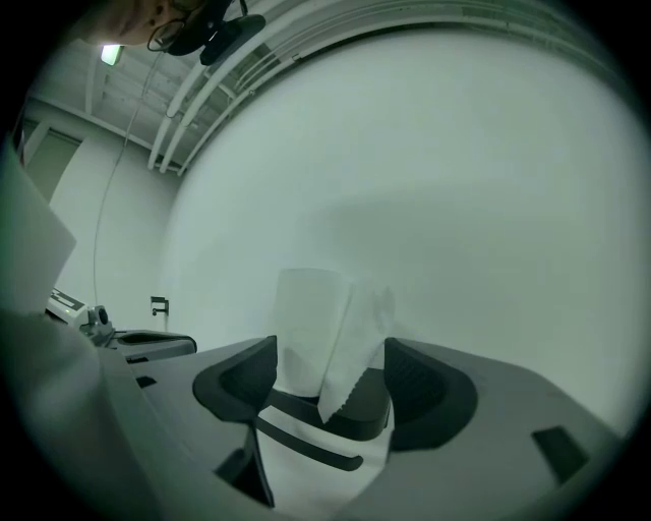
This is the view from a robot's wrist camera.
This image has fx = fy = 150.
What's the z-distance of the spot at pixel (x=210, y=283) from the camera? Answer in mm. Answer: 363 millimetres
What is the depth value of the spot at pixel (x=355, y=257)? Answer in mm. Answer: 194 millimetres
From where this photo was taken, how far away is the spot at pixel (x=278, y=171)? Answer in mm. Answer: 304 millimetres
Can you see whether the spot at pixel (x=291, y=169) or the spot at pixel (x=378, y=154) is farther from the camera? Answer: the spot at pixel (x=291, y=169)
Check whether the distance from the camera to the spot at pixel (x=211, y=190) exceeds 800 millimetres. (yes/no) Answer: no
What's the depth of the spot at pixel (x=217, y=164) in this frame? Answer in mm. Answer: 571 millimetres
